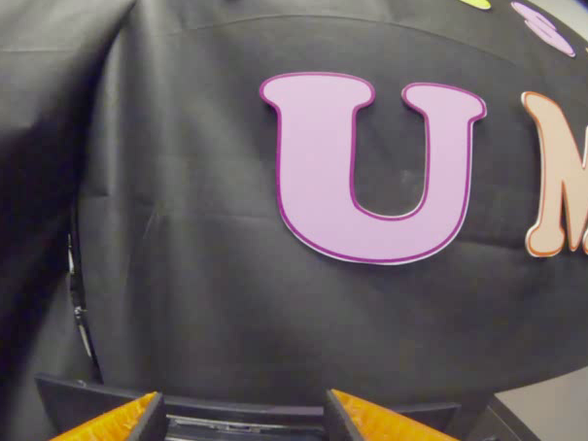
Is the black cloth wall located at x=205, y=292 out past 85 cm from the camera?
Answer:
no
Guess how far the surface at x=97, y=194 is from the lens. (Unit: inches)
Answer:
About 13.3 in.
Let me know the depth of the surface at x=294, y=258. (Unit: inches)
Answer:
Depth: 16.4 in.
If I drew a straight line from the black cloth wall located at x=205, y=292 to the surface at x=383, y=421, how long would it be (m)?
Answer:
Close to 0.352 m.
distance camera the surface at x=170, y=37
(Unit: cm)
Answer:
Roughly 37.9 cm.
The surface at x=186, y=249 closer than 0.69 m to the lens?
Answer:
yes
